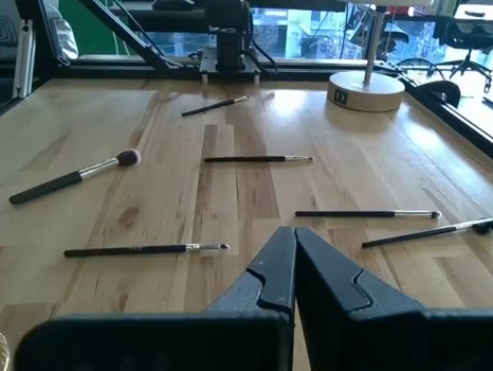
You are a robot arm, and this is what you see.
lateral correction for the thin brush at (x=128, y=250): left by 13.2 centimetres
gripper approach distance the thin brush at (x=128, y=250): 16.6 centimetres
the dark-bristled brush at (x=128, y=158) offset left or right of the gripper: left by 17.9 centimetres
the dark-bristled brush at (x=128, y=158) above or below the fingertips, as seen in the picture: above
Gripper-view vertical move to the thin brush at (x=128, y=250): down
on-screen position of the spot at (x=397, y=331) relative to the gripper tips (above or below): below
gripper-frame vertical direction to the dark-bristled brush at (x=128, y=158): down
